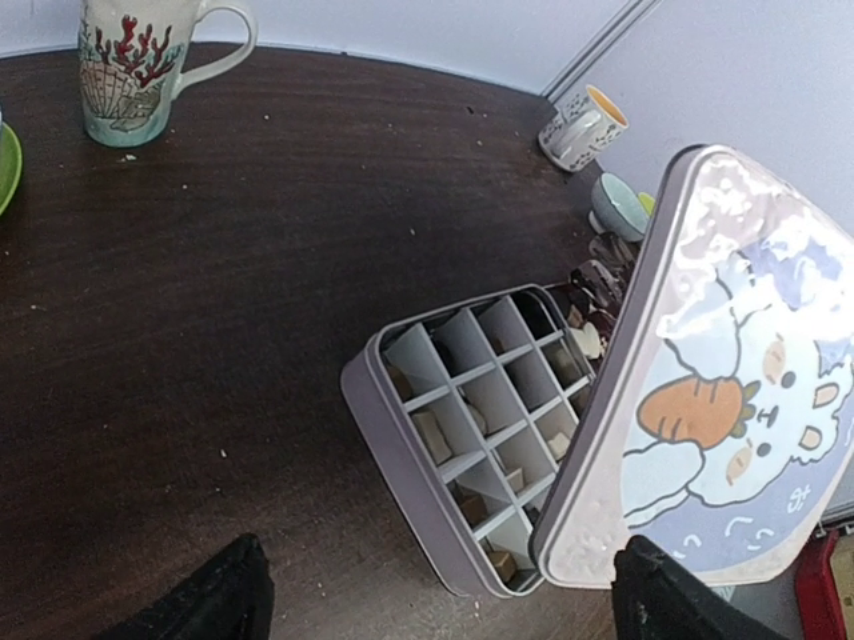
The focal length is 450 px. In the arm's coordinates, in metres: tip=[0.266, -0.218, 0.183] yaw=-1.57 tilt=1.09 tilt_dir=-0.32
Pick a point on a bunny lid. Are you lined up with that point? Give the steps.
Bunny lid: at (713, 447)
Spot straight below the gripper: (284, 573)
Offset right in the picture ≈ 0.113 m
Offset up in the picture ≈ 0.039 m
Picture right, in the arm's axes = (cos(yaw), sin(yaw)) = (cos(-1.57), sin(-1.57)) = (0.001, -1.000)
Picture up, in the arm's axes = (-sin(yaw), cos(yaw)) = (1.000, 0.001)
Move = offset right · picture right + offset up · picture up = 0.113 · (0.001, -1.000) + 0.039 · (1.000, 0.001) = (0.039, -0.113) m
Target = tip + move = (0.266, -0.218) + (0.039, -0.113) = (0.305, -0.331) m
Distance to move = √(0.039² + (-0.113)²) = 0.120 m
Lined up (within 0.02 m)? 0.120 ≥ 0.02, so no
